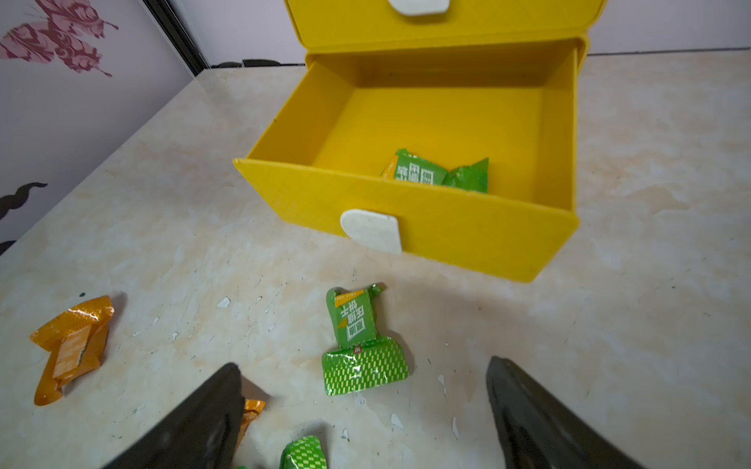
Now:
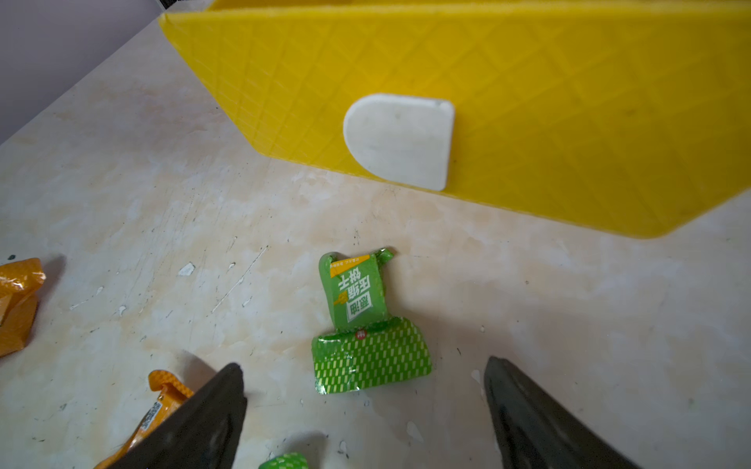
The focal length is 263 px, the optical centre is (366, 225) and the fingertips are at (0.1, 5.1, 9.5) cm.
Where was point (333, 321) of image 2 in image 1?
[337, 340]
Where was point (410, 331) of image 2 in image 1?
[393, 347]
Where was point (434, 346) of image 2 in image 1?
[410, 358]
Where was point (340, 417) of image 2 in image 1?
[343, 412]
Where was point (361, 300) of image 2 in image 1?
[357, 324]
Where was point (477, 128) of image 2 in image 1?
[415, 224]
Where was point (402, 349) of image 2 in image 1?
[387, 360]
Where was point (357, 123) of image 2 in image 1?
[348, 220]
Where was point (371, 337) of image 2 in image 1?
[364, 352]
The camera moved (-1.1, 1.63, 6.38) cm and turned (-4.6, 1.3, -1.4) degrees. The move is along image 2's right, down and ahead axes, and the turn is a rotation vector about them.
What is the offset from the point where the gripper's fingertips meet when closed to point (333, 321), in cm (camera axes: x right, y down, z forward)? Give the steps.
In image 1: (337, 340)
Lens distortion: small
Corrected for the turn = (337, 340) rotated by (4.6, -1.3, 1.4) degrees = (329, 315)
Shift in y = 315 - 321 = -6 px, too small to triangulate
Estimated depth ≈ 16.2 cm
Right of the camera ≈ -2.1 cm
Down from the camera ≈ 5.5 cm
Offset = (right, down, depth) - fingertips = (-2.1, 5.5, 16.2) - (0.1, 5.1, 9.5) = (-2.2, 0.4, 6.7) cm
Between the fingers? no
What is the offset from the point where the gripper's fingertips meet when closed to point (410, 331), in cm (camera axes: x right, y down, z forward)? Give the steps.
In image 1: (393, 347)
Lens distortion: small
Corrected for the turn = (393, 347) rotated by (4.6, -1.3, 1.4) degrees = (384, 323)
Shift in x = 384 - 410 = -26 px
Pixels from centre = 384 - 366 = 18 px
Depth = (focal length * move right - pixels from centre * move ahead) / shift = (263 * (-1.1) - 18 * 6.38) / (-26) = (-289.3 - 114.84) / (-26) = -404.14 / (-26) = 15.5 cm
Right of the camera ≈ 2.6 cm
Down from the camera ≈ 5.8 cm
Offset = (right, down, depth) - fingertips = (2.6, 5.8, 15.5) - (0.1, 5.1, 9.5) = (2.5, 0.7, 6.0) cm
Between the fingers? no
